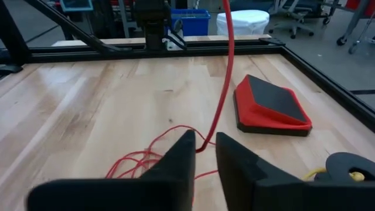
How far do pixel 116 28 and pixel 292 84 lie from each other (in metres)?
2.494

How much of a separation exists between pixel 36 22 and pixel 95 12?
2.376 metres

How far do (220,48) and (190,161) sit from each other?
1.701ft

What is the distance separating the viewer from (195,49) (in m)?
0.533

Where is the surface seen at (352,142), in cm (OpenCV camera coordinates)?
(24.7, 5.5, 28.3)

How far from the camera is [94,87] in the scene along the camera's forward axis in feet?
1.355

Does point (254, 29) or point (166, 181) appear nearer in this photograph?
point (166, 181)

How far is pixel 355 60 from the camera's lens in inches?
91.31

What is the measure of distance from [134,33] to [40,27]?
228.0cm

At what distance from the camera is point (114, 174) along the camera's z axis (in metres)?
0.243

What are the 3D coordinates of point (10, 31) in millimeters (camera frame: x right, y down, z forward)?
(-443, -185, 469)

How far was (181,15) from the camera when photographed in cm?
189.4

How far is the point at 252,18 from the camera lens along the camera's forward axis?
1.479m

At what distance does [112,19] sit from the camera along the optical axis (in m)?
2.308

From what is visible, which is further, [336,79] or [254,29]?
[336,79]

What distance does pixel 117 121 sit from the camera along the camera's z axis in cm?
32.6

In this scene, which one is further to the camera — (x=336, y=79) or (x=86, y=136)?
(x=336, y=79)
